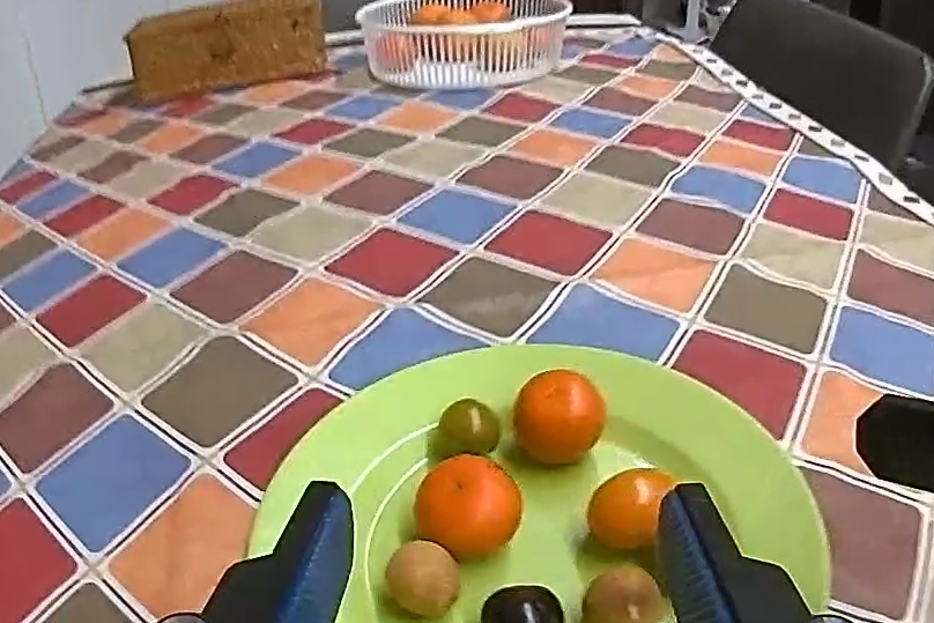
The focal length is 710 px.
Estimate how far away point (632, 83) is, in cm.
78.9
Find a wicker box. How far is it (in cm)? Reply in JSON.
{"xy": [246, 41], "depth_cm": 80.0}
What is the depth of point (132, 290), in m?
0.441
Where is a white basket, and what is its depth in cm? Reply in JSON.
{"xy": [413, 56], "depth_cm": 77.3}
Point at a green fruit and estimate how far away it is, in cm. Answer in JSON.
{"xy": [471, 431], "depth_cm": 30.0}
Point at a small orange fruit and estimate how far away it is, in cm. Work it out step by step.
Pixel: (465, 510)
Edge pixels: (422, 480), (513, 531)
Size in the image = sqrt((513 - 422)^2 + (531 - 480)^2) = 104 px
True size: about 3.9 cm
Depth = focal length * true size / size in the image = 710 * 3.9 / 104 = 26.6 cm
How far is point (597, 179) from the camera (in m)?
0.563
